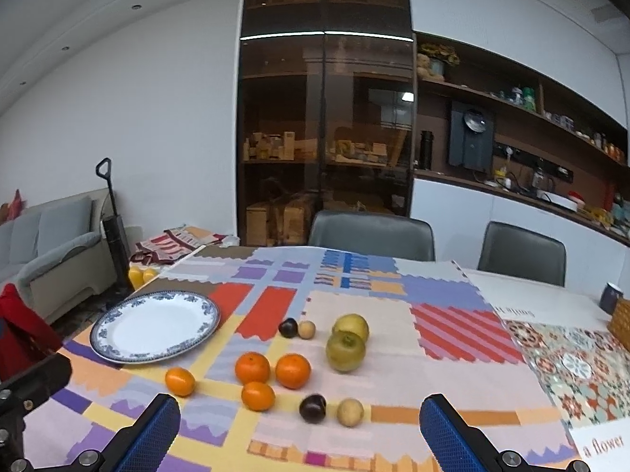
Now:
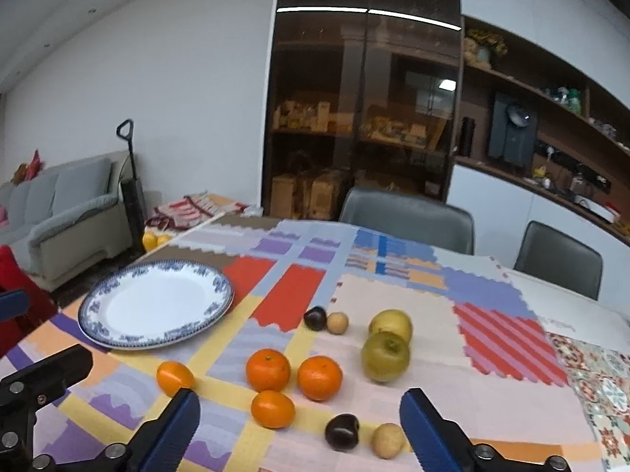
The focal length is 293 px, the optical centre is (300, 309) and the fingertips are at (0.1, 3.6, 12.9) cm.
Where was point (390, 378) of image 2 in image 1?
[350, 367]
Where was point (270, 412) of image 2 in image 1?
[255, 397]
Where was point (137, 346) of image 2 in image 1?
[145, 360]
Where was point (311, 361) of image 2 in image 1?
[285, 358]
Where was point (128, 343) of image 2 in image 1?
[137, 358]
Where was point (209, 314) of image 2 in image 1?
[201, 332]
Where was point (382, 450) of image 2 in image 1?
[346, 420]
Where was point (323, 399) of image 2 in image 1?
[297, 387]
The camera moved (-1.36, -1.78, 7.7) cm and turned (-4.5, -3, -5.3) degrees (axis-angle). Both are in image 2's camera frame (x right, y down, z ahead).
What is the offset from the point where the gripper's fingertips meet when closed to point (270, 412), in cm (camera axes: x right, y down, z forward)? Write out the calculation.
In image 1: (255, 397)
Lens distortion: small
Without the rotation = (255, 397) rotated by (4.5, 3, 5.3) degrees = (265, 368)
Parallax in y = 368 − 412 = -44 px
Pixels from centre = 368 − 309 = 59 px
Depth = (focal length × move down − pixels from centre × move ahead) ÷ parallax = (293 × (-1.78) − 59 × 7.7) ÷ (-44) = (-521.54 − 454.3) ÷ (-44) = -975.84 ÷ (-44) = 22.2 cm
Right of the camera ≈ -2.4 cm
Down from the camera ≈ 8.2 cm
Offset = (right, down, depth) − fingertips = (-2.4, 8.2, 22.2) − (0.1, 3.6, 12.9) = (-2.5, 4.6, 9.3) cm
Would the fingertips close on that exact spot? no
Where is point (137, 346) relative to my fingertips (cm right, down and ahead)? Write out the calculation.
In image 1: (145, 360)
Lens distortion: noticeable, but triangulation still works here
Without the rotation = (145, 360) rotated by (4.5, 3, 5.3) degrees = (162, 322)
Parallax in x = 162 − 137 = 25 px
Pixels from centre = 162 − 300 = -138 px
Depth = (focal length × move right − pixels from centre × move ahead) ÷ parallax = (293 × (-1.36) − (-138) × 7.7) ÷ 25 = (-398.48 − (-1062.6)) ÷ 25 = 664.12 ÷ 25 = 26.6 cm
Right of the camera ≈ -16.8 cm
Down from the camera ≈ 3.8 cm
Offset = (right, down, depth) − fingertips = (-16.8, 3.8, 26.6) − (0.1, 3.6, 12.9) = (-16.9, 0.2, 13.7) cm
Would the fingertips close on that exact spot? no
